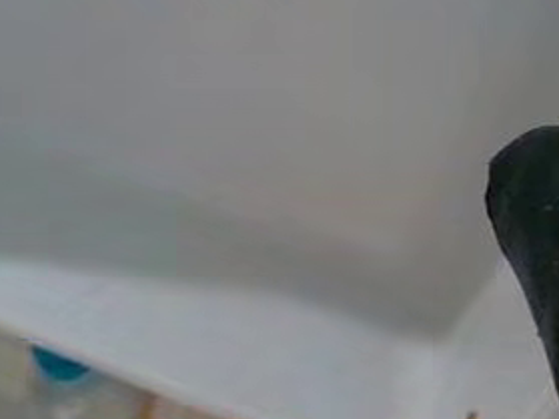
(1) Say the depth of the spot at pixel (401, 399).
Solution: 9.8 in
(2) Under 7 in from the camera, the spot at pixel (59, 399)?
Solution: no
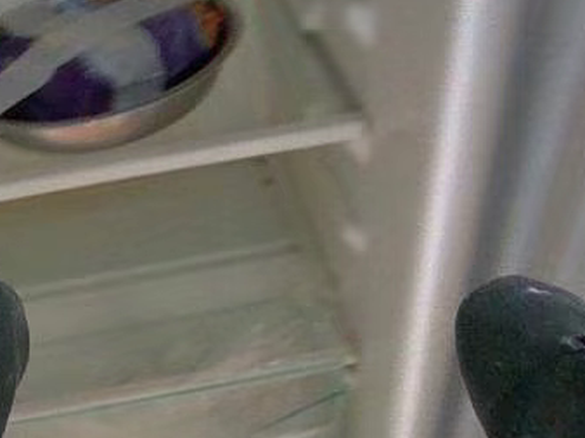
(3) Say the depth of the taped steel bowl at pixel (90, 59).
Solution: 14.2 in
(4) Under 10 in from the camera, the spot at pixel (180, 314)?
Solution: no
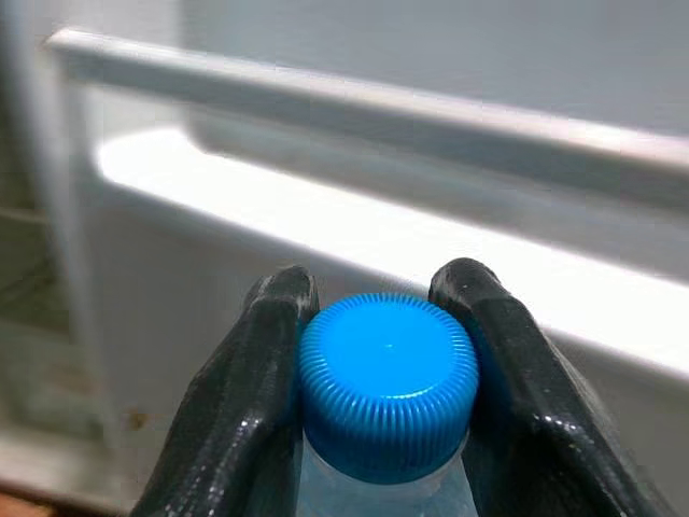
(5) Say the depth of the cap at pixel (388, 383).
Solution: 2.5 in
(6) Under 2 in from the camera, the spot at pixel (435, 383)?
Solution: no
